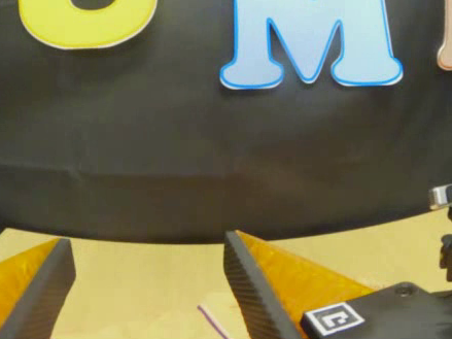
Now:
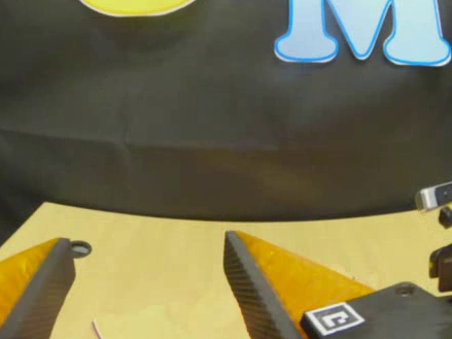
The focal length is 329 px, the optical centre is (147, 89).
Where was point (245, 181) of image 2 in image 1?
[197, 205]
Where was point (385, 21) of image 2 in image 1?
[333, 43]
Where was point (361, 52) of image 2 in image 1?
[308, 75]
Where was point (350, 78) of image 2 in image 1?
[298, 102]
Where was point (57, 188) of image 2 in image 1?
[17, 214]
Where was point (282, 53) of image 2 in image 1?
[228, 80]
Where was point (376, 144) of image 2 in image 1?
[328, 164]
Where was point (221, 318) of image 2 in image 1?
[176, 338]
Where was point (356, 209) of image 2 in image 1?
[313, 227]
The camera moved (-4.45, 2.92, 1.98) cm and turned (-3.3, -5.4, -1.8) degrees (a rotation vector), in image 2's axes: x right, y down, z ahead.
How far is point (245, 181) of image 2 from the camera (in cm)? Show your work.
In image 1: (197, 205)
Lens distortion: too large to triangulate
Depth by eye ≈ 66.4 cm
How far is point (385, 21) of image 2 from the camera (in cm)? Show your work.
In image 1: (333, 43)
Lens distortion: too large to triangulate
Depth by eye ≈ 53.5 cm
